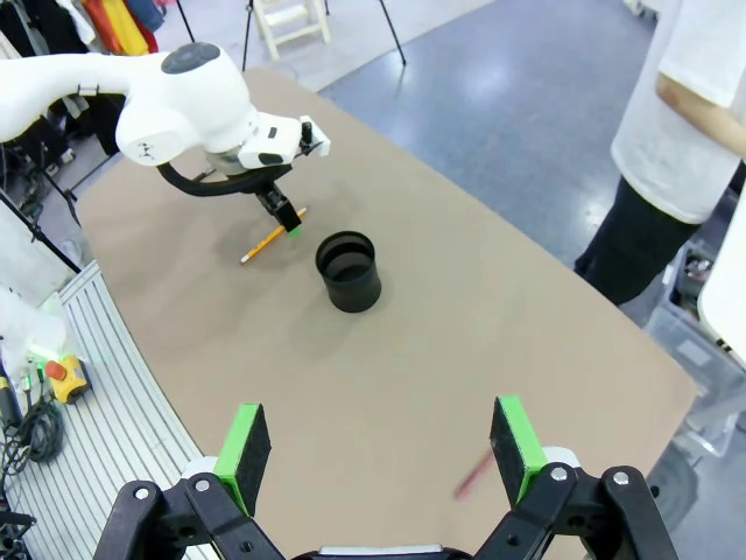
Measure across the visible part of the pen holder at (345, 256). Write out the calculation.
Physical span ≈ 11.8 cm
Edge pixels: (341, 233), (355, 312)
Span in the image = √((355 - 341)² + (312 - 233)²) = 80 px
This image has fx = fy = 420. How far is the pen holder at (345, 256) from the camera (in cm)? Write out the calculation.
Depth = focal length · physical span / span in the image = 420 · 11.8 / 80 = 62.0 cm
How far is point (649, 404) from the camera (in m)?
0.517
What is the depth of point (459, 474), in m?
0.515
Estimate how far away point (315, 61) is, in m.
2.550
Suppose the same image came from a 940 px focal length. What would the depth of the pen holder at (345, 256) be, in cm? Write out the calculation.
Depth = focal length · physical span / span in the image = 940 · 11.8 / 80 = 138.7 cm
